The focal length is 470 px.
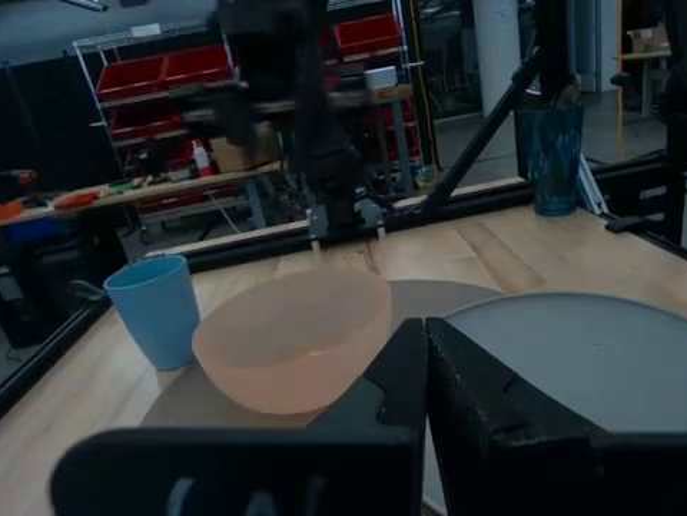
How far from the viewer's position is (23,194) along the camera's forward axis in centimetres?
320.4

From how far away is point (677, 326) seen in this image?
1.189ft

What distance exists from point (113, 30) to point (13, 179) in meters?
1.908

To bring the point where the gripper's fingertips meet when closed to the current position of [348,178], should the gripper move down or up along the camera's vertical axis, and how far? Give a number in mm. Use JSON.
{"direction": "up", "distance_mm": 140}

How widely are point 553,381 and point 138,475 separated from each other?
368mm

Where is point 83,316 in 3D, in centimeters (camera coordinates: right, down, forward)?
(-35.2, 7.9, 66.6)

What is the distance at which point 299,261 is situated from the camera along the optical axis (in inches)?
28.66

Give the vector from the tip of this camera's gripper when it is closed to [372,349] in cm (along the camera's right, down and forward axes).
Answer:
(0.3, 5.2, 25.8)

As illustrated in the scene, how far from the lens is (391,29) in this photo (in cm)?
367.4

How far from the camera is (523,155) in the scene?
0.712m

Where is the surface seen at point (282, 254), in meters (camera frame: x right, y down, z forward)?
(-0.097, -0.006, 0.775)

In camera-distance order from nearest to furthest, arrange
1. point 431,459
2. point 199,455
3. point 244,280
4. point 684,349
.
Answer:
point 199,455, point 431,459, point 684,349, point 244,280

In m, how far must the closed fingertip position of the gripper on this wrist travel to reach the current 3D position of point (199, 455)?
0.079

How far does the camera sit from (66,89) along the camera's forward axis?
4.136 meters

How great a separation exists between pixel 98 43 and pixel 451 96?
3344 millimetres

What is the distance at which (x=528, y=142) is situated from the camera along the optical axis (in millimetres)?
667

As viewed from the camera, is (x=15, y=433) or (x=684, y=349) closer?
(x=684, y=349)

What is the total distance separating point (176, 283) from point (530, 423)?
0.457 meters

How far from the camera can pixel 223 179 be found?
273.7 centimetres

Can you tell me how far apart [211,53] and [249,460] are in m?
4.393

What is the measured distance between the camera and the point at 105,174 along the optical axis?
13.519ft

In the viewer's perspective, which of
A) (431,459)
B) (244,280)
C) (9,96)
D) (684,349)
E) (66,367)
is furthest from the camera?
(9,96)

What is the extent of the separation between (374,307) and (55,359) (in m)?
0.403

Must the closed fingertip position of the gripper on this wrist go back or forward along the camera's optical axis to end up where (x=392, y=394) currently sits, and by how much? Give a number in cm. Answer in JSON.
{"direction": "back", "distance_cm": 4.0}

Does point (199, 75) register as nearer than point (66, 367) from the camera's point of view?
No

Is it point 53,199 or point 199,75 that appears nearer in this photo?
point 53,199

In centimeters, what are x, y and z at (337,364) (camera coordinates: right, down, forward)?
(-0.4, 8.1, 35.3)
